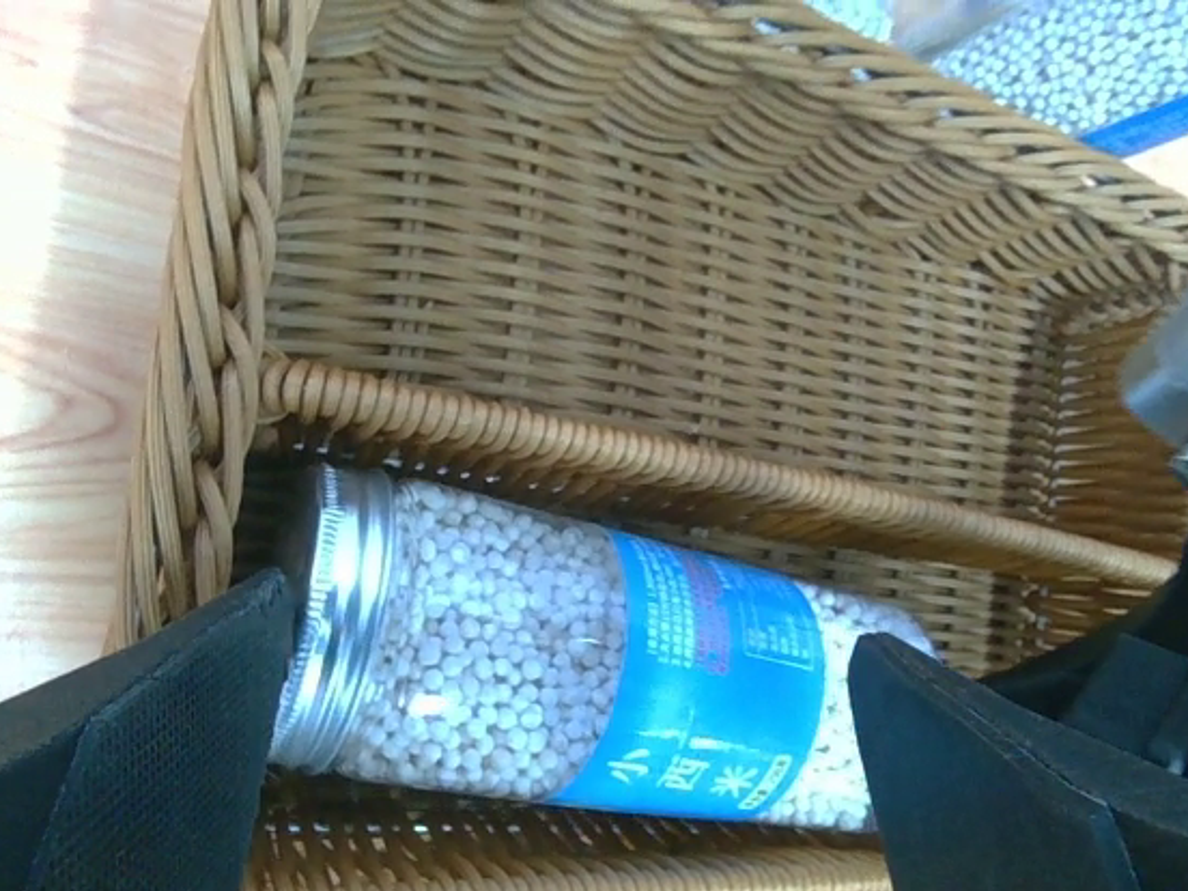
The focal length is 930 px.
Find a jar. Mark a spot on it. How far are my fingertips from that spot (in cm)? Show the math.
Where the fingertips would meet: pixel (591, 641), depth ≈ 14.9 cm
Jar: pixel (549, 661), depth ≈ 17.1 cm
Forward = object depth - fingertip depth = 17.1 - 14.9 = 2.2 cm
Right of the fingertips ≈ -0.8 cm
Down from the fingertips ≈ 0.6 cm
Distance = √(forward² + right² + down²) = √(2.2² + (-0.8)² + 0.6²) = 2.4 cm
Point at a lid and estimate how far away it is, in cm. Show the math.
Location: (334, 554)
Edges: (326, 767), (339, 471)
Apparent span = √((339 - 326)² + (767 - 471)²) = 296 px
Actual span ≈ 5.0 cm
Depth = focal length × actual span / apparent span = 930 × 5.0 / 296 = 15.7 cm
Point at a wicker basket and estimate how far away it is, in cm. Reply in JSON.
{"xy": [633, 263], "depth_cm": 24.1}
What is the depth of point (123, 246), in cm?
19.6
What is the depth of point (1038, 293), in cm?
30.4
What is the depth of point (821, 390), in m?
0.272
